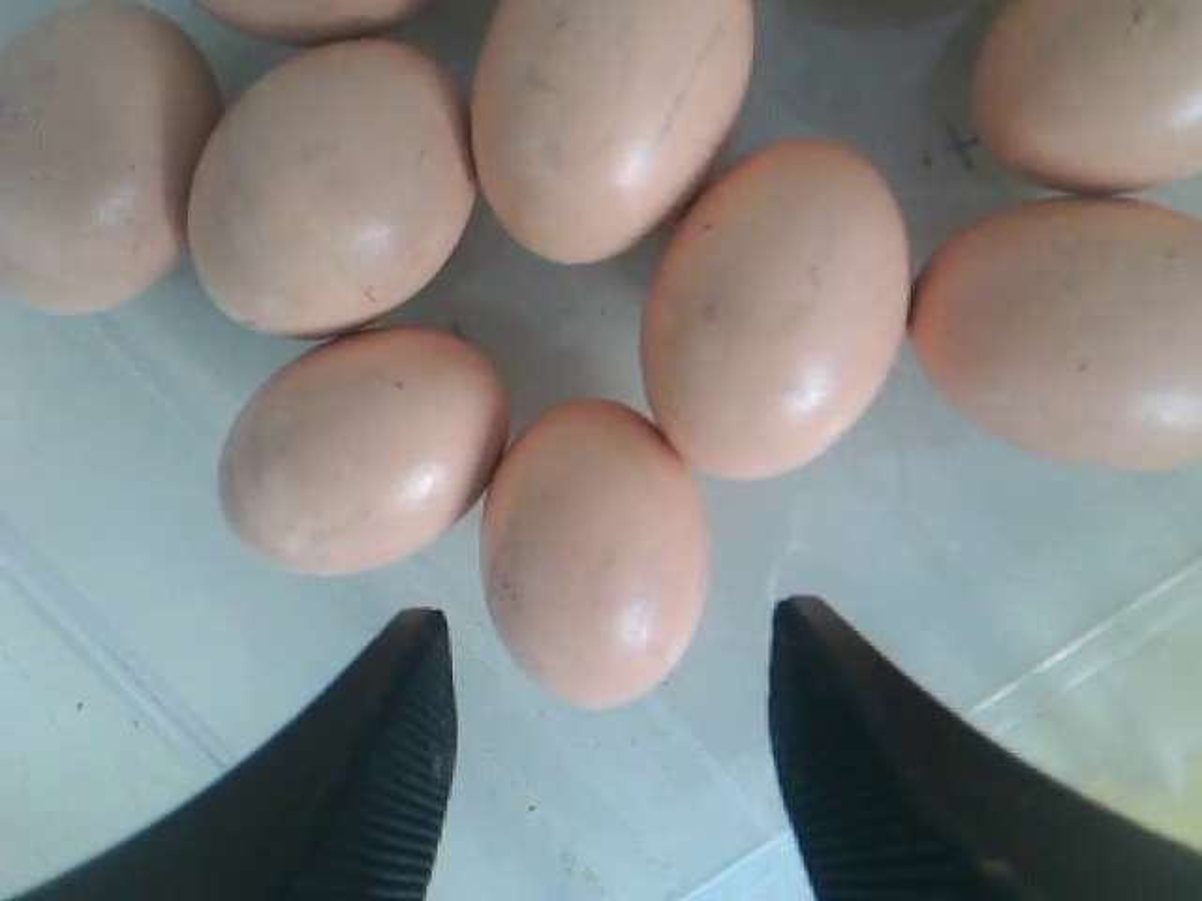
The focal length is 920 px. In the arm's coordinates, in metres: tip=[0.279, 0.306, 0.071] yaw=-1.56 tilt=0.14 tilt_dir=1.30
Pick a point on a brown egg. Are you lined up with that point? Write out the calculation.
Brown egg: at (594, 543)
Spot straight below the gripper: (638, 536)
Offset right in the picture: about -0.008 m
Offset up in the picture: about -0.002 m
Picture right, in the arm's axes = (cos(yaw), sin(yaw)) = (cos(-1.56), sin(-1.56)) = (0.011, -1.000)
Picture up, in the arm's axes = (-sin(yaw), cos(yaw)) = (1.000, 0.011)
Move = offset right * picture right + offset up * picture up = -0.008 * (0.011, -1.000) + (-0.002) * (1.000, 0.011) = (-0.002, 0.008) m
Goal = tip + move = (0.279, 0.306) + (-0.002, 0.008) = (0.277, 0.314) m
Length of the move = sqrt((-0.002)^2 + 0.008^2) = 0.008 m
Lined up (within 0.02 m)? 0.008 < 0.02, so yes
